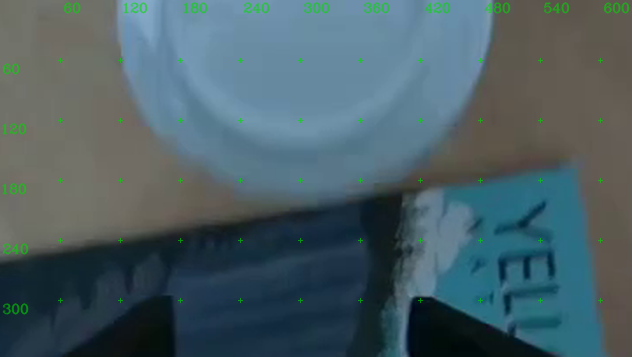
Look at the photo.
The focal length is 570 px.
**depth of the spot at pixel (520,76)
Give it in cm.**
approximately 17.3 centimeters

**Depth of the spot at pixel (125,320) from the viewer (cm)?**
approximately 8.8 centimeters

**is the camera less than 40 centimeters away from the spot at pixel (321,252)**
yes

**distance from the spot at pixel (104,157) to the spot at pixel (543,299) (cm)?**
approximately 13.7 centimeters

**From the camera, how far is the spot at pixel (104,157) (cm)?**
approximately 17.3 centimeters

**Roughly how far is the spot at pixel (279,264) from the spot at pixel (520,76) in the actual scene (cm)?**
approximately 8.7 centimeters

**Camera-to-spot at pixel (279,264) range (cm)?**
approximately 16.9 centimeters

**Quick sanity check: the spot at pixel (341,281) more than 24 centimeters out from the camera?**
no

